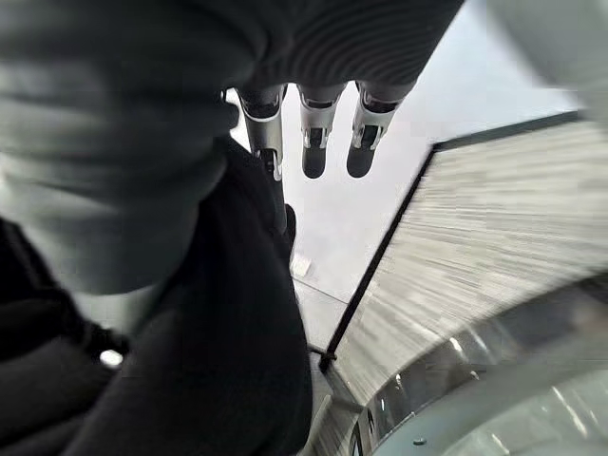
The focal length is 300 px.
(1) Which object lies further away from the lens, the surface at [88, 252] or the surface at [495, 197]?
Solution: the surface at [495, 197]
(2) depth from camera for the surface at [77, 219]
Solution: approximately 3 in
(3) Estimate how far the surface at [535, 385] lies from the surface at [590, 152] in the physical scene.
Solution: approximately 35 in
(4) Relative to the surface at [283, 82], how far back does the surface at [535, 385] sit?
Solution: approximately 5 in
